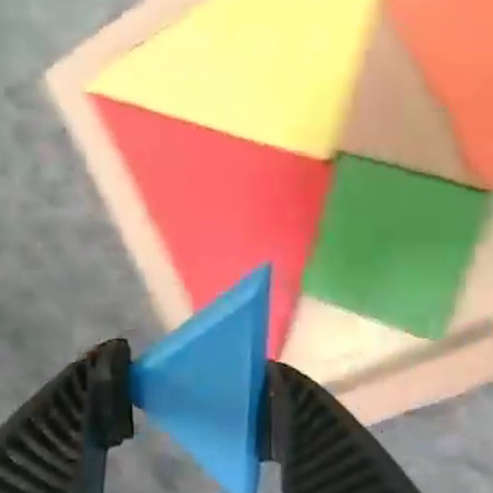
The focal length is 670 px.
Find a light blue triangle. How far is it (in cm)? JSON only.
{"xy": [221, 430], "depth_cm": 12.3}
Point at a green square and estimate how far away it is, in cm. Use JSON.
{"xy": [401, 239], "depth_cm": 17.4}
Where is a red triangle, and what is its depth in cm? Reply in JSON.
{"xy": [208, 202], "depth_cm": 19.7}
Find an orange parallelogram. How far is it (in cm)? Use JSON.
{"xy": [467, 31], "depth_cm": 15.9}
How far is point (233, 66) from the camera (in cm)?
18.7
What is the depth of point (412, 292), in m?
0.17
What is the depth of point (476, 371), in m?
0.17
